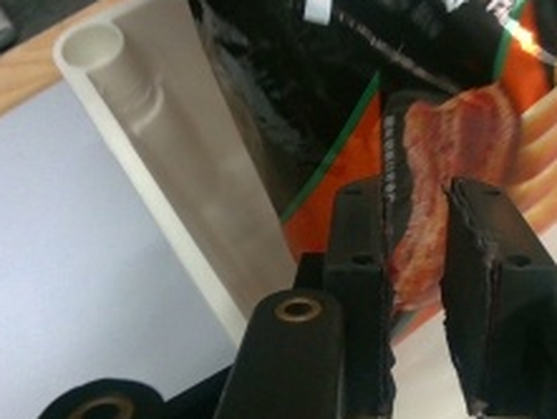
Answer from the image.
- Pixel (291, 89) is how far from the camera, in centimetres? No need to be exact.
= 12
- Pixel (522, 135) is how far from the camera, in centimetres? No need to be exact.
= 13
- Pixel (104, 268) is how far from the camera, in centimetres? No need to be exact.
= 22
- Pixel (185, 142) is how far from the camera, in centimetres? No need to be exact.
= 19
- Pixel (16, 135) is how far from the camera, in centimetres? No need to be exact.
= 25
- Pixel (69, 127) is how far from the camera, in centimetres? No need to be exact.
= 25
